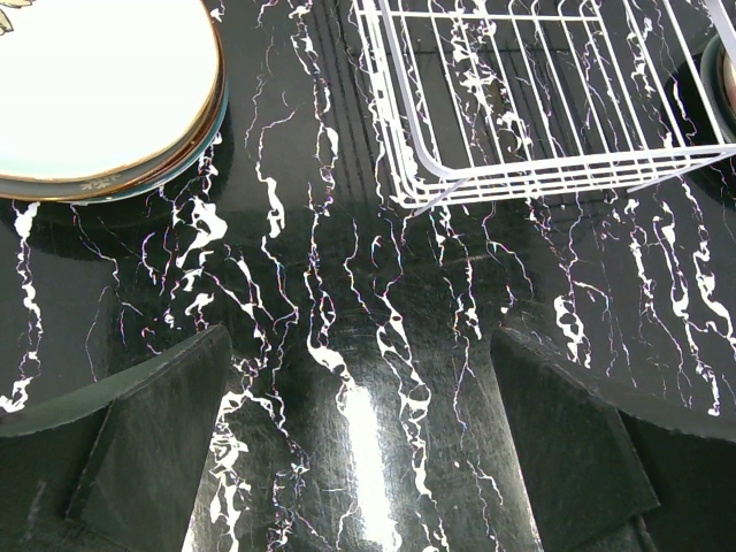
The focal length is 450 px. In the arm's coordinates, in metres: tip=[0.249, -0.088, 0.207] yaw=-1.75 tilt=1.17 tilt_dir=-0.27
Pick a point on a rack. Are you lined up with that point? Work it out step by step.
Rack: at (507, 98)
Where the gripper would land if lowered vertically: (307, 382)
Error right in the picture ≈ 0.184 m
Error up in the picture ≈ 0.284 m
Picture right, in the arm's axes = (cos(yaw), sin(yaw)) = (cos(-1.75), sin(-1.75)) = (-0.178, -0.984)
Picture up, in the arm's axes = (-sin(yaw), cos(yaw)) = (0.984, -0.178)
Move = error right * picture right + error up * picture up = 0.184 * (-0.178, -0.984) + 0.284 * (0.984, -0.178) = (0.247, -0.232) m
Target = tip + move = (0.249, -0.088) + (0.247, -0.232) = (0.496, -0.320) m
Distance to move = sqrt(0.247^2 + (-0.232)^2) = 0.339 m
Lined up (within 0.02 m)? 0.339 >= 0.02, so no
